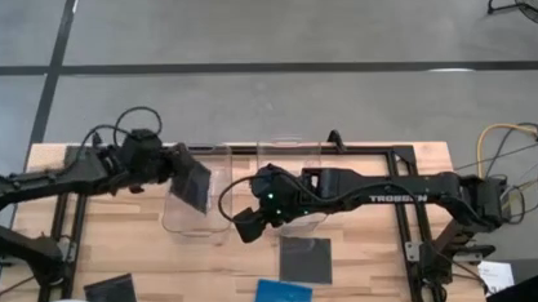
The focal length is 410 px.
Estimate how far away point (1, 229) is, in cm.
79.2
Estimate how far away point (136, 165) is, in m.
0.818
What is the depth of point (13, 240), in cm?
80.4
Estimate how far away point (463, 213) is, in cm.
66.6
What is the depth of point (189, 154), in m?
0.894
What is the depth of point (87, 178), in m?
0.766
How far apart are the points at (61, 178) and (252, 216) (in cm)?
36.4
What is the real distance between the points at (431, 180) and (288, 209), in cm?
25.3
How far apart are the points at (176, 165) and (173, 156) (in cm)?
2.0
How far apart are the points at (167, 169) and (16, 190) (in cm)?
32.7
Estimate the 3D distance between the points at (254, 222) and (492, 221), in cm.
40.6
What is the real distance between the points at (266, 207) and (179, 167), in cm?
20.8
